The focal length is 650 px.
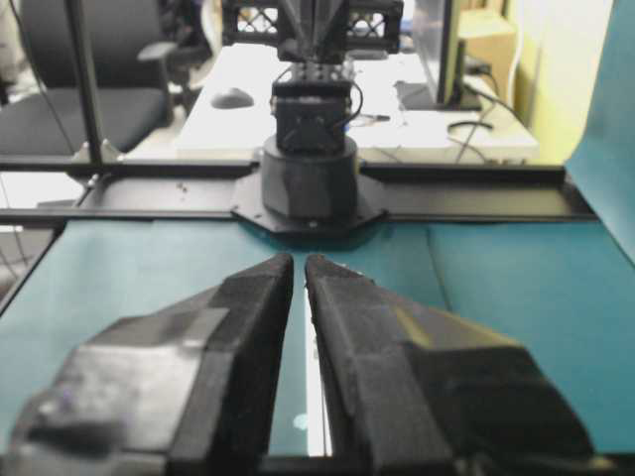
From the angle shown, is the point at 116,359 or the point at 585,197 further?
the point at 585,197

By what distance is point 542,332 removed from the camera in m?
0.626

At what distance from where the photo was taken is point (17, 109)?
6.418 feet

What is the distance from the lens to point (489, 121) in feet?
3.801

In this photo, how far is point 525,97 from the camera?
2.079 m

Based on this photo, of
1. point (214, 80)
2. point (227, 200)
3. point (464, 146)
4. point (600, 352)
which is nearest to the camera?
point (600, 352)

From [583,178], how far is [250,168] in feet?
1.517

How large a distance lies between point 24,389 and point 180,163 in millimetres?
457

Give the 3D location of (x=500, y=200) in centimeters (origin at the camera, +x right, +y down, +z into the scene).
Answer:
(25.4, -6.3, 87.5)

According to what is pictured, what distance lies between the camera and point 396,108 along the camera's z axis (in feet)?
3.984

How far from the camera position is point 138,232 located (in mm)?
782

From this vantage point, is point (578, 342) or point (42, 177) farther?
point (42, 177)

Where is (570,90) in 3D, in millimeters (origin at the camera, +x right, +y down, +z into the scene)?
(709, -434, 1783)

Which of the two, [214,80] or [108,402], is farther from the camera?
[214,80]

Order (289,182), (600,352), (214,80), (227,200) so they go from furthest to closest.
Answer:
(214,80) > (227,200) > (289,182) > (600,352)

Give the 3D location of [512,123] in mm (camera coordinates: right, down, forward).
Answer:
(357, -223, 1157)

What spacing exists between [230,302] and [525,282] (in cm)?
64.6

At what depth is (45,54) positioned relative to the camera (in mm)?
2063

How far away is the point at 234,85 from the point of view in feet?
4.348

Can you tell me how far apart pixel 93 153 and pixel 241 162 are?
208mm

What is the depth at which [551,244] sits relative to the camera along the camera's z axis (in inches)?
30.52

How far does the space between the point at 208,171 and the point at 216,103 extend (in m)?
0.322

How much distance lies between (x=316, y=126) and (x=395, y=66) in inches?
34.16
